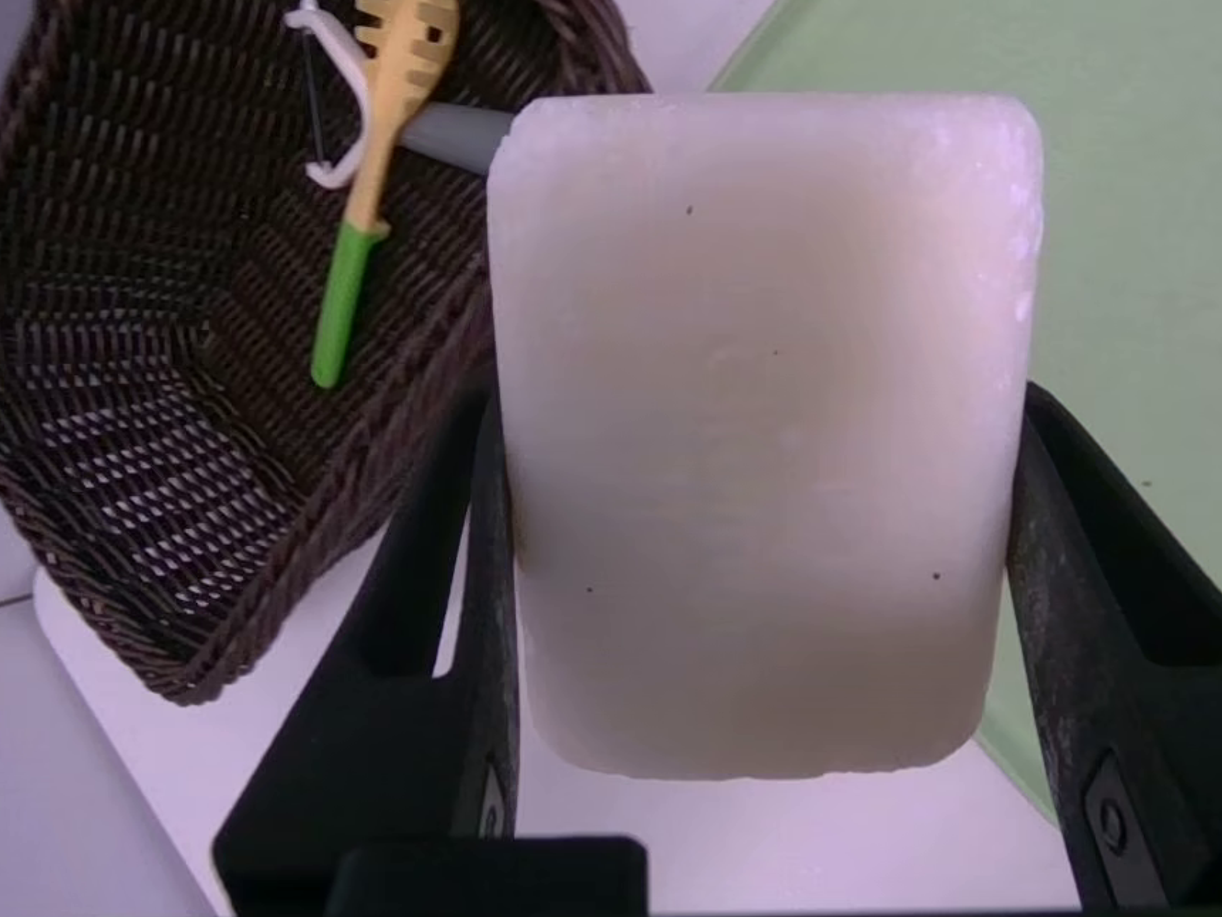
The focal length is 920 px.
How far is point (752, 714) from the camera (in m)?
0.122
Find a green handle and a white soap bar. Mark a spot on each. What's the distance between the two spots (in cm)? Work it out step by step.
Green handle: at (354, 245), depth: about 34.3 cm
White soap bar: at (765, 248), depth: about 10.4 cm
Gap across the image: about 14.2 cm
Depth gap = 34.3 - 10.4 = 23.9 cm
Distance = sqrt(gap across the image^2 + depth gap^2) = sqrt(14.2^2 + 23.9^2) = 27.8 cm
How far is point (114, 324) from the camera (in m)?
0.397
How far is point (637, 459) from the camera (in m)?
0.113
